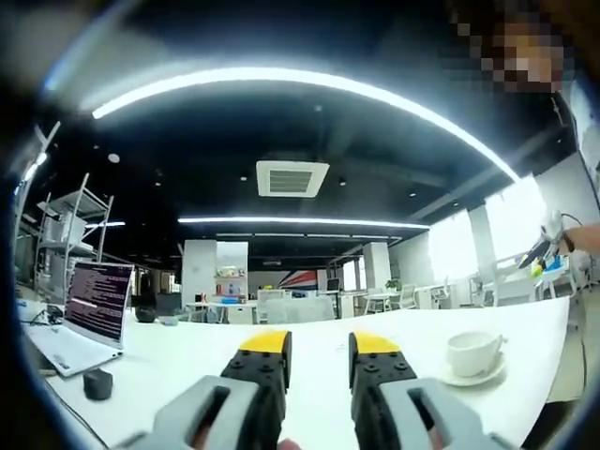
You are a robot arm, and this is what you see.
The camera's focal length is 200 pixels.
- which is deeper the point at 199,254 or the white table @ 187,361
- the point at 199,254
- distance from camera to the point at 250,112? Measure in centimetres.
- 175.5 cm
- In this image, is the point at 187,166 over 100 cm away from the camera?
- yes
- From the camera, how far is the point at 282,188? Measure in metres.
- 3.040 m
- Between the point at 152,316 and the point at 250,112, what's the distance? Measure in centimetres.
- 208.4 cm
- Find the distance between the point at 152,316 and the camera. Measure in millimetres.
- 796 mm
